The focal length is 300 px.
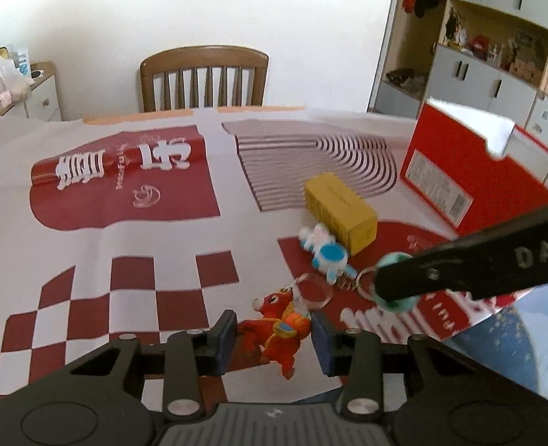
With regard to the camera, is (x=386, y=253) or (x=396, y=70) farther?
(x=396, y=70)

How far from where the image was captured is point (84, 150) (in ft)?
1.054

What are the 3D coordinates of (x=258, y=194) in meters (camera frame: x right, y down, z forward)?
(-0.015, -0.028, 0.301)

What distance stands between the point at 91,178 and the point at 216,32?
2.910 ft

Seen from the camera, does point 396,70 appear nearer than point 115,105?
No

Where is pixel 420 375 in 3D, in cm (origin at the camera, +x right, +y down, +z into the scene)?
(4.0, 4.0, 6.8)

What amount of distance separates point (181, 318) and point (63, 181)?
23.2cm

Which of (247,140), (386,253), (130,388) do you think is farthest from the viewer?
(247,140)

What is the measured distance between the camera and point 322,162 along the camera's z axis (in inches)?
14.05

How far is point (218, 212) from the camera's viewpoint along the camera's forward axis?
0.273 m

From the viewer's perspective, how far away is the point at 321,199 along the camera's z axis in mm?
256

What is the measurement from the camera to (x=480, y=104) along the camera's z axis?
174.4 centimetres

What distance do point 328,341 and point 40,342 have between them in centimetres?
18.5

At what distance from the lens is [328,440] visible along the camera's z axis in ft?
0.153

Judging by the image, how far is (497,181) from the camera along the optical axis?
237 mm

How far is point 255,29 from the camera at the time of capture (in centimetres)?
95.4

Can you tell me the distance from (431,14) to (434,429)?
334.9 centimetres

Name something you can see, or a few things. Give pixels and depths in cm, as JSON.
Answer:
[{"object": "wooden chair", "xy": [205, 58], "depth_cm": 93.7}, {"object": "yellow block", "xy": [340, 213], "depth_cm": 24.1}]
